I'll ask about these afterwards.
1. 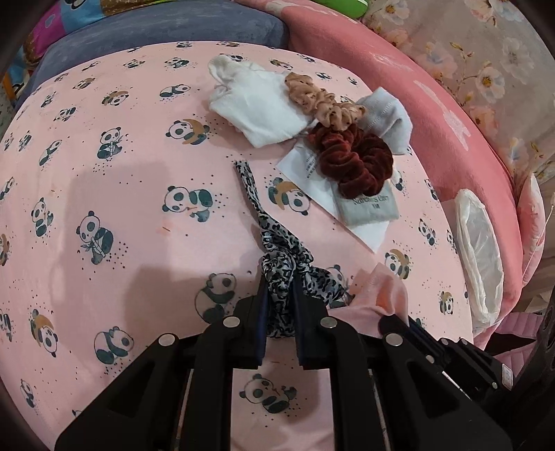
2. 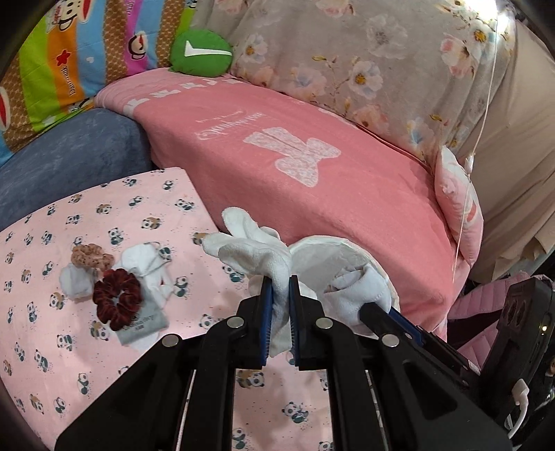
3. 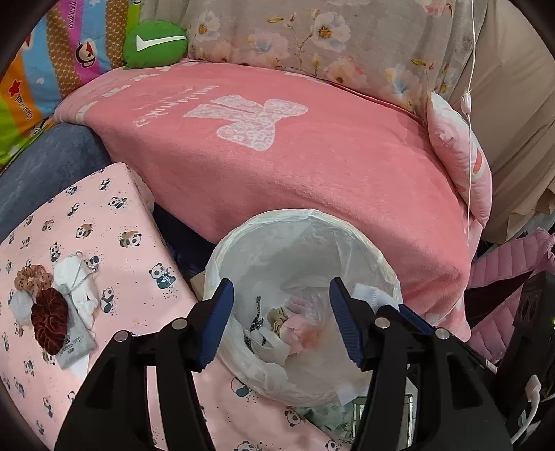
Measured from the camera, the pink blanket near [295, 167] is 32 centimetres away.
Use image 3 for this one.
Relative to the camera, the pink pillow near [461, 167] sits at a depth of 41 centimetres.
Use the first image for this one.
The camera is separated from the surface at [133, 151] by 13 centimetres.
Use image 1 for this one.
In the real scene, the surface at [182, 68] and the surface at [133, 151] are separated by 14 centimetres, point to point.
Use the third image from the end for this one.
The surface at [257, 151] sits 16 centimetres from the camera.
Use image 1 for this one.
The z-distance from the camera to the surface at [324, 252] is 15 centimetres.
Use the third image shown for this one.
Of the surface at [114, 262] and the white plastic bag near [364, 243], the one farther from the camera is the white plastic bag near [364, 243].
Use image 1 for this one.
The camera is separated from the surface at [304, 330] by 7 centimetres.
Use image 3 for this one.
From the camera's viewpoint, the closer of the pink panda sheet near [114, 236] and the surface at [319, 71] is the pink panda sheet near [114, 236].
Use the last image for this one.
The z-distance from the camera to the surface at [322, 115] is 48 centimetres.
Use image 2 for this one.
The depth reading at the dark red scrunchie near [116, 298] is 20 centimetres.
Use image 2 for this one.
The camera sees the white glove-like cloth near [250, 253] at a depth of 13 centimetres.
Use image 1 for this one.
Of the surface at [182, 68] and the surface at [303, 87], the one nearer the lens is the surface at [303, 87].
